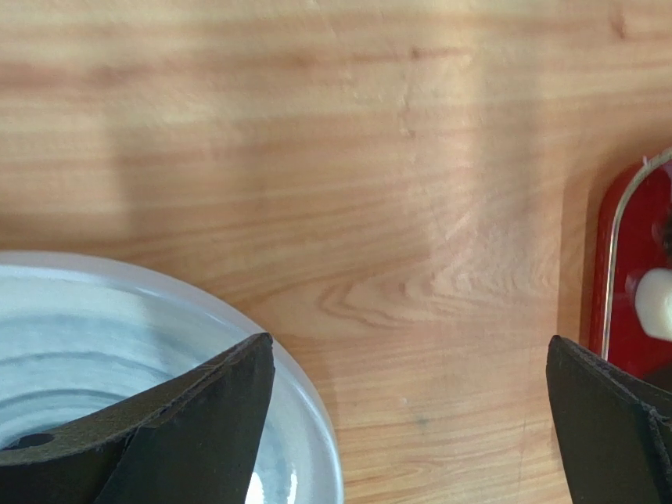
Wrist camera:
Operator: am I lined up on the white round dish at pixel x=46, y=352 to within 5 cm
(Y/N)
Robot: N
